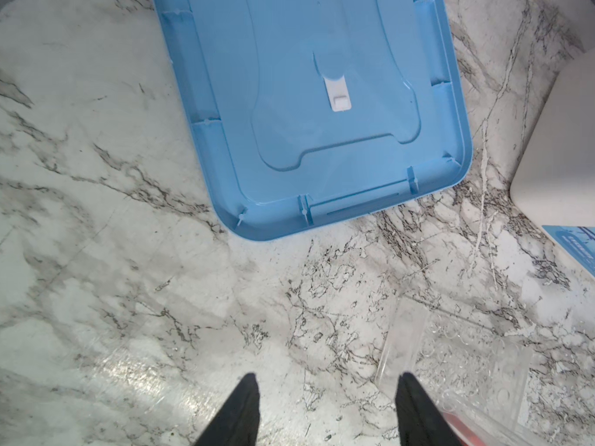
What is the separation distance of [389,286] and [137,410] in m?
0.212

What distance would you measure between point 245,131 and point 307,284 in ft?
0.408

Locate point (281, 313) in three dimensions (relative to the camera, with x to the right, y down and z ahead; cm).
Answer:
(-1.1, 6.9, 23.9)

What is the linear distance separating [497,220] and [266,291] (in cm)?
25.0

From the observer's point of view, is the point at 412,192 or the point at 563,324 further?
the point at 563,324

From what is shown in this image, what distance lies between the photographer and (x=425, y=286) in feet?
0.888

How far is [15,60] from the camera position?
0.206 meters

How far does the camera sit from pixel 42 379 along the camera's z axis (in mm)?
204

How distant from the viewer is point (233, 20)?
23.0 centimetres

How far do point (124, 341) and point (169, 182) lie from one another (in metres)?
0.108

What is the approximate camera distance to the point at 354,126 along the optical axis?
0.252 meters

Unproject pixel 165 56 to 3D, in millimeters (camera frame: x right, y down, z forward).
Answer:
(-95, -114, 225)

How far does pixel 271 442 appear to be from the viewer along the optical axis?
0.234 meters

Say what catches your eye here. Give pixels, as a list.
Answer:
- clear tube (402, 340)

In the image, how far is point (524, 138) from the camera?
1.001ft

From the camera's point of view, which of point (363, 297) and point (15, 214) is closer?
point (15, 214)

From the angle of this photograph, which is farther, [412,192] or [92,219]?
[412,192]

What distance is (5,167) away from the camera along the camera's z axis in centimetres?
20.3
